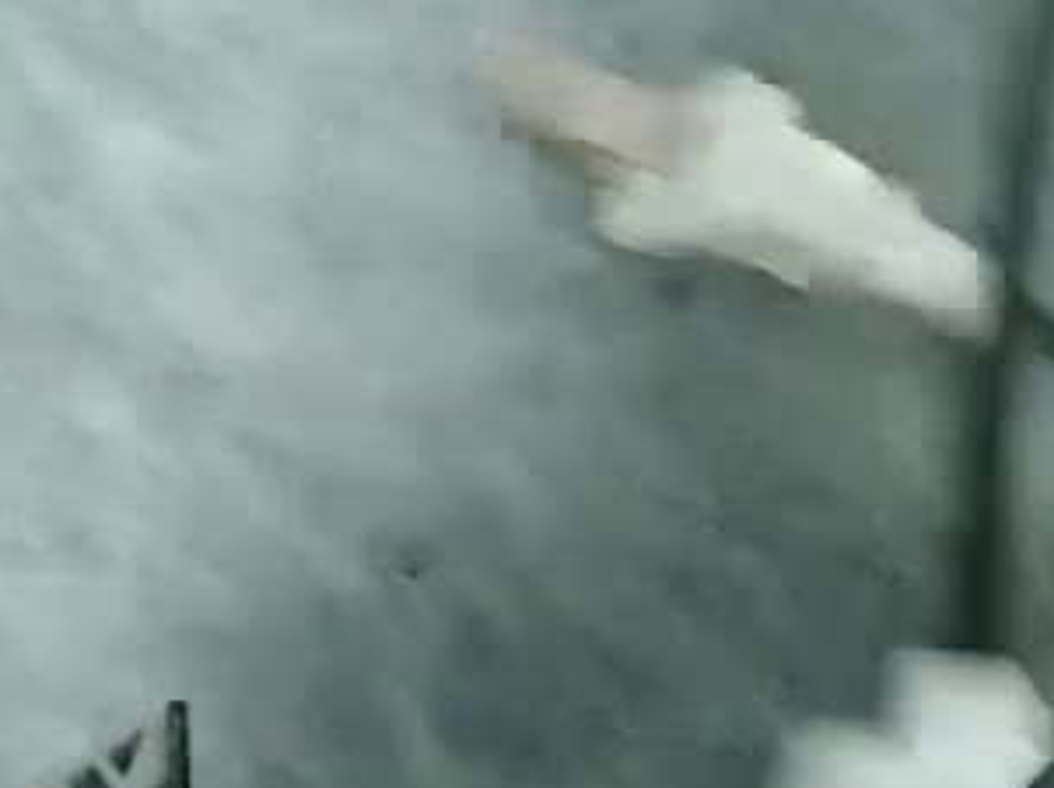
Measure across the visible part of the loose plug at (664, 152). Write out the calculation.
Actual size ≈ 4.4 cm
Edge pixels: (501, 109), (948, 228)
Size in pixels = sqrt((948 - 501)^2 + (228 - 109)^2) = 463 px
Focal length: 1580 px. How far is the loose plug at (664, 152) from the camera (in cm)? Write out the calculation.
Depth = focal length * actual size / size in pixels = 1580 * 4.4 / 463 = 15.0 cm
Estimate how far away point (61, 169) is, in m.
0.155
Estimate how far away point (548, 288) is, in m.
0.158
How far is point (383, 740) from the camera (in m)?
0.152
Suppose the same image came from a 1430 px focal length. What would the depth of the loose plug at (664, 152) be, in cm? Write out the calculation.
Depth = focal length * actual size / size in pixels = 1430 * 4.4 / 463 = 13.6 cm
